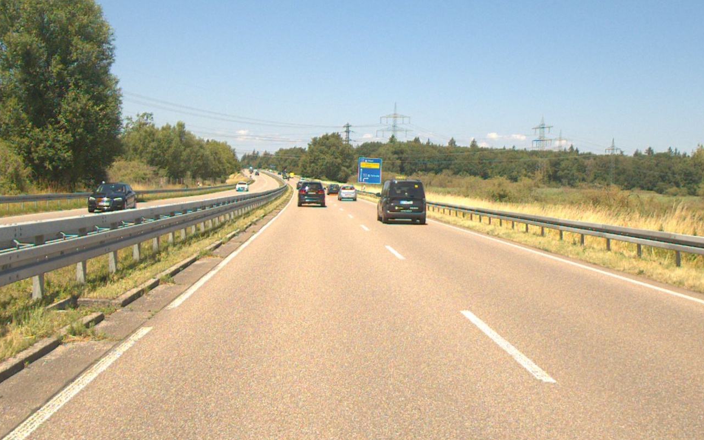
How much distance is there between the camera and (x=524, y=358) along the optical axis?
8.06 metres

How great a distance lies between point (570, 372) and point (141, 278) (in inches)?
295

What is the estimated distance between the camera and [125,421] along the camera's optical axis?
5570mm

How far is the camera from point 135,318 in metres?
9.98

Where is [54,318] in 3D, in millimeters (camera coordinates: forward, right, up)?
(8802, -2959, -928)

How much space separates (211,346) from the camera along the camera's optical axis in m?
8.40

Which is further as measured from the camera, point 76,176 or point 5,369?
point 76,176

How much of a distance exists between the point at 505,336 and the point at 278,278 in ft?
19.2

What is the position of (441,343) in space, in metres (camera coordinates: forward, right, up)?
(8.76, 0.88, -1.16)

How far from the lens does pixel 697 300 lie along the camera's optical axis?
41.3 feet

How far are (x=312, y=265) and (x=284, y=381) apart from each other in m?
9.95

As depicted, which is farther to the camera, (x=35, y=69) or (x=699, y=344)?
(x=35, y=69)

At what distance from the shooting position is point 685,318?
10.8 m

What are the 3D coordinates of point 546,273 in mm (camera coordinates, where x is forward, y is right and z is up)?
(16165, 3536, -930)

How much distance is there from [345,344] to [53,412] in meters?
3.24

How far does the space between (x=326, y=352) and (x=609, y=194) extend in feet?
190

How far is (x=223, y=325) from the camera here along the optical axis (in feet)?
31.6

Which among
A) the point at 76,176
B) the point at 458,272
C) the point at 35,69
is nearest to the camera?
the point at 458,272

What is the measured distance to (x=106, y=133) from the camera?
5959cm

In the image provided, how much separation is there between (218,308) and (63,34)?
52.7m

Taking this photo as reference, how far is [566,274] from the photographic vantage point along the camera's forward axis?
1613 centimetres

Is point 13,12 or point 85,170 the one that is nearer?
point 13,12

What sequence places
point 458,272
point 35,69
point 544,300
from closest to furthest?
point 544,300, point 458,272, point 35,69
